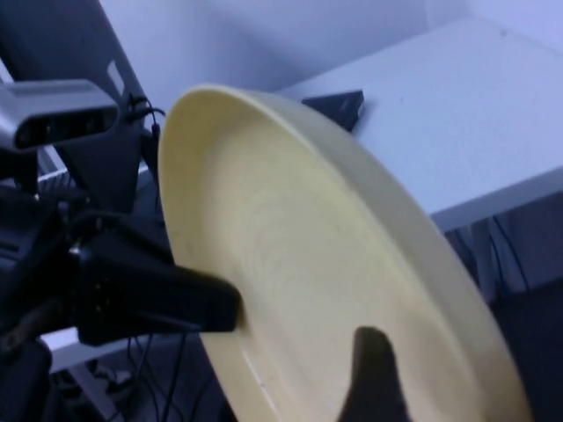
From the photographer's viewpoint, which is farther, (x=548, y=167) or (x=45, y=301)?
(x=548, y=167)

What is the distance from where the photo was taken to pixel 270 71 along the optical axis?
115.0 centimetres

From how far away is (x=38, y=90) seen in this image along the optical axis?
0.267 m

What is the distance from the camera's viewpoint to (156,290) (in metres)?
0.251

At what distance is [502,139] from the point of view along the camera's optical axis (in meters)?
0.728

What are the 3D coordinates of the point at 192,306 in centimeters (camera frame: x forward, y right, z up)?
(25.5, -4.2, -4.0)

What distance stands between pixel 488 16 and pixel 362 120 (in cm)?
32.6

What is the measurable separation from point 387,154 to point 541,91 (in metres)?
0.237

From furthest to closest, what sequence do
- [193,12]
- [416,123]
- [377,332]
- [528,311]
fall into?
[193,12] → [416,123] → [528,311] → [377,332]

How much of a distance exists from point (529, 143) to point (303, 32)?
1.867ft

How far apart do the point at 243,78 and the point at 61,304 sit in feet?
3.177

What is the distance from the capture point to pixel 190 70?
113.3 centimetres

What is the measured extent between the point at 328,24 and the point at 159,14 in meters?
0.339

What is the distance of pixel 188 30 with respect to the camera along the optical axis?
1087 mm

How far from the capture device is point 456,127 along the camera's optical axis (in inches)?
31.09

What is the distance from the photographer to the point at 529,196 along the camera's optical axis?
66.4cm

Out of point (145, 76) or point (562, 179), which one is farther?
point (145, 76)

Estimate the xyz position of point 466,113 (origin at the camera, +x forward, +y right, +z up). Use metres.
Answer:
(0.806, 0.280, 0.163)

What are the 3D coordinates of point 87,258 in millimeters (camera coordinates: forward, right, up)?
(241, -87, -16)

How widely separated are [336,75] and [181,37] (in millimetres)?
324

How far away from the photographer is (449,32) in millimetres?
1060

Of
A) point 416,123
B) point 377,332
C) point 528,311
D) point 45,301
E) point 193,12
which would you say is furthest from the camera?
point 193,12

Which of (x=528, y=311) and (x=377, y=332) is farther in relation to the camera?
(x=528, y=311)
